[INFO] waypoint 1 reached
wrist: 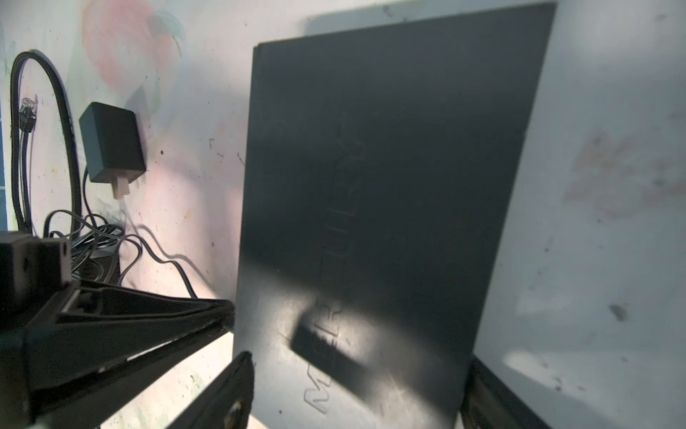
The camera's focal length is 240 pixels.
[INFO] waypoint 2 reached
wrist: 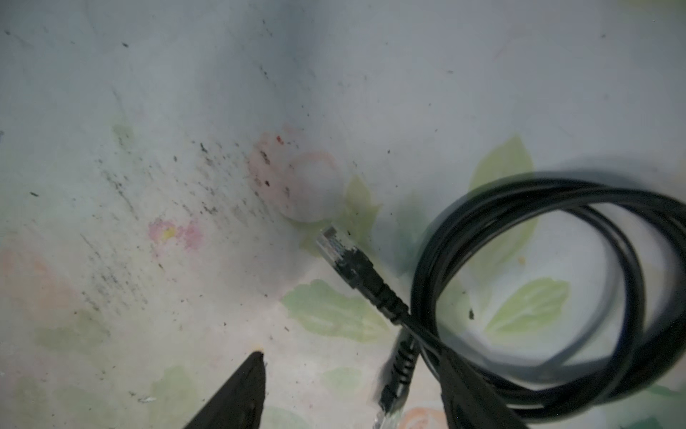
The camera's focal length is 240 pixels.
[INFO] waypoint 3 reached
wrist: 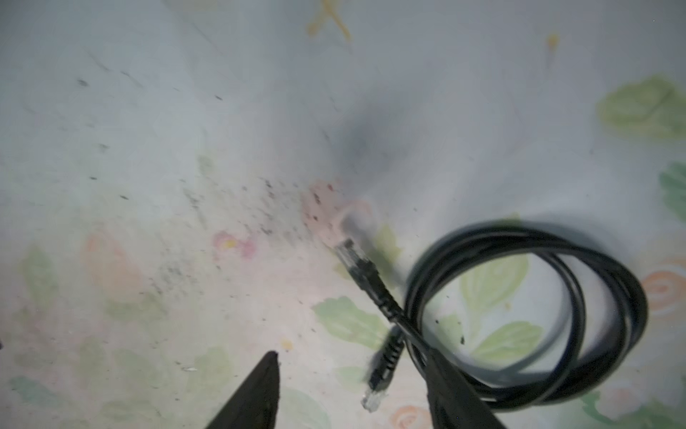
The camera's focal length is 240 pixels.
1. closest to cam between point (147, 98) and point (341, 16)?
point (341, 16)
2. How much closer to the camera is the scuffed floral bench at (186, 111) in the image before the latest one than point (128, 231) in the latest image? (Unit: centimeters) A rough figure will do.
5 cm
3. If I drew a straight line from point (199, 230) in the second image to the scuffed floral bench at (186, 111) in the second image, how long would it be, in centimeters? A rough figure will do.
5 cm
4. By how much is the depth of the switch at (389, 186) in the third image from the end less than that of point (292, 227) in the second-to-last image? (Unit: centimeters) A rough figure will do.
3 cm
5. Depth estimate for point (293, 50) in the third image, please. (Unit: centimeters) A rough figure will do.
11 cm
